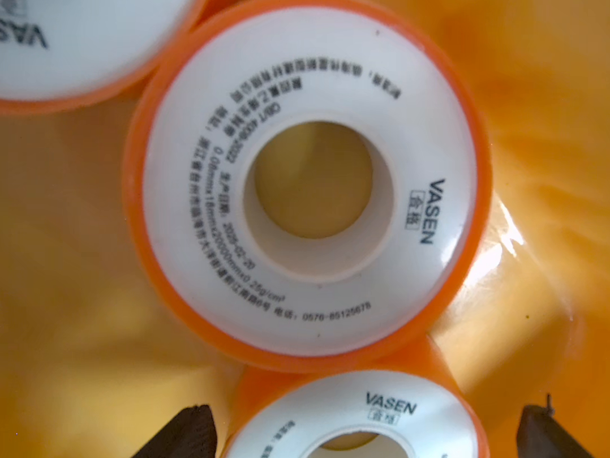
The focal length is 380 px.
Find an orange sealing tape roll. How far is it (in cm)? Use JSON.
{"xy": [305, 305], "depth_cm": 7.9}
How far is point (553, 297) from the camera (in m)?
0.116
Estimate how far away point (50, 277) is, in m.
0.092
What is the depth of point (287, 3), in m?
0.062
